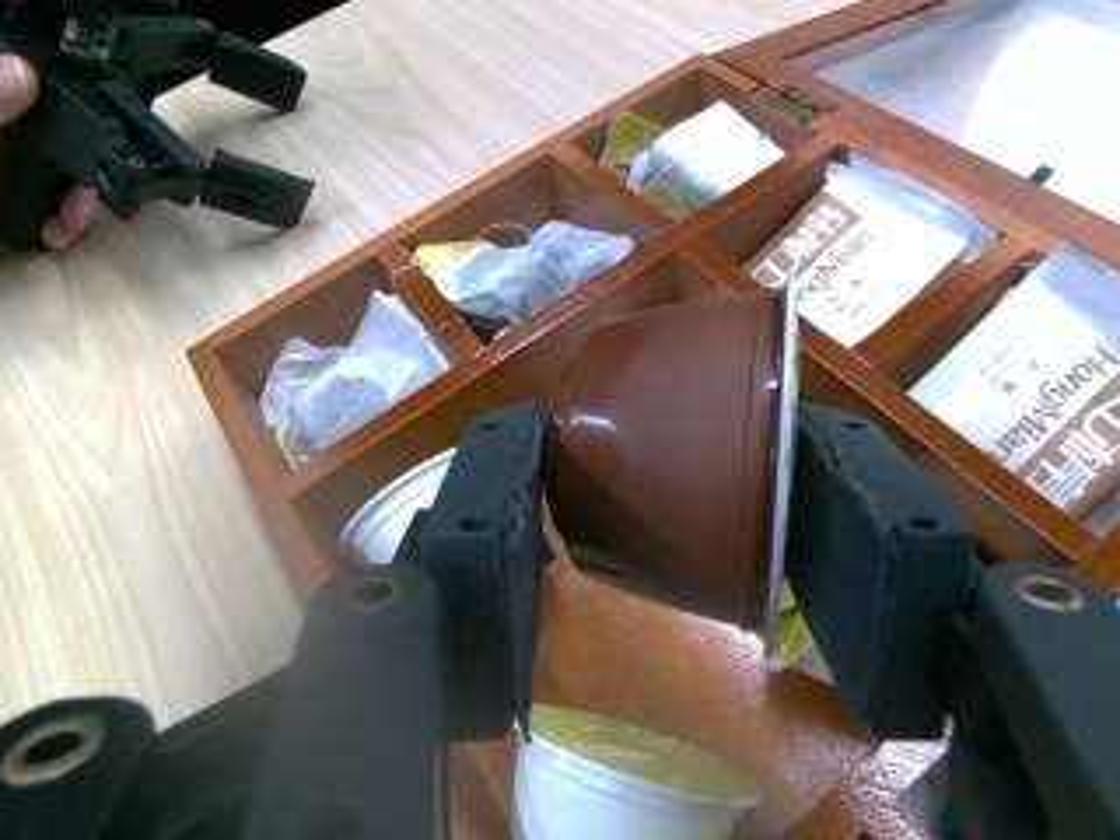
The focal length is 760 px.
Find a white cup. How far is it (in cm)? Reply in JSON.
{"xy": [631, 789], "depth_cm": 13.3}
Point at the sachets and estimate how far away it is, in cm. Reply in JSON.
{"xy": [1069, 397], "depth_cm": 17.3}
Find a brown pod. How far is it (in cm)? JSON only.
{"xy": [673, 456], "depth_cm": 9.0}
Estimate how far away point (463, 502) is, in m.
0.08
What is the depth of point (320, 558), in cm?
17.3
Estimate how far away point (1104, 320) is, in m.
0.17
